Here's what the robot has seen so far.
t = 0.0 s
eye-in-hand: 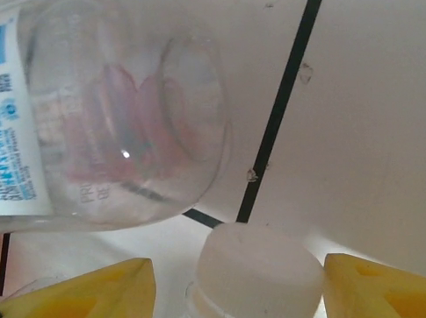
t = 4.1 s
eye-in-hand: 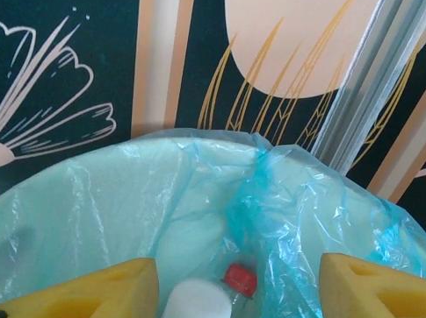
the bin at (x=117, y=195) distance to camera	0.22m
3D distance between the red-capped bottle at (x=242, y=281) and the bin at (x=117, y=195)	0.11m
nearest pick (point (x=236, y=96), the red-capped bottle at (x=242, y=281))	the red-capped bottle at (x=242, y=281)
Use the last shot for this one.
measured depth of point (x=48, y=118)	0.28m
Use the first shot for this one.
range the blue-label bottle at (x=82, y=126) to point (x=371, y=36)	0.08m
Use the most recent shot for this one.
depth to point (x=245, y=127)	0.39m
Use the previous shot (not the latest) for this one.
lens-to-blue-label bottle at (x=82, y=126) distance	0.06m
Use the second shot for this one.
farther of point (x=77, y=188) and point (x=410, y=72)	point (x=410, y=72)
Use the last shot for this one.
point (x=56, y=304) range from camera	0.07m
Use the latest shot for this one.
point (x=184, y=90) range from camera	0.32m
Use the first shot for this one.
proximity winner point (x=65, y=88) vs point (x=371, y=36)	point (x=65, y=88)
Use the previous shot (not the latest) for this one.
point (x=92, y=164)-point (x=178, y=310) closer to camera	point (x=92, y=164)
